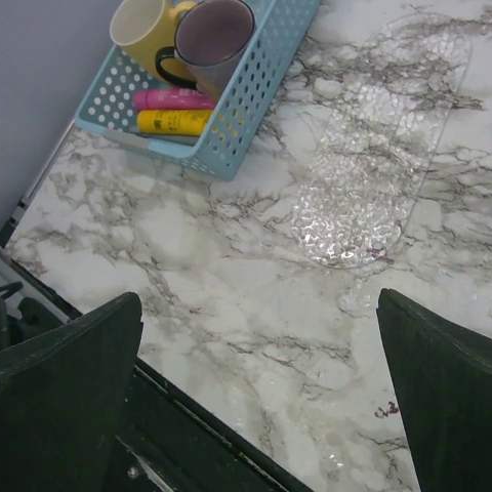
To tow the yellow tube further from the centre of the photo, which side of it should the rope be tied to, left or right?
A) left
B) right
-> A)
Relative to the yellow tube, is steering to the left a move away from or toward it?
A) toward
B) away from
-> A)
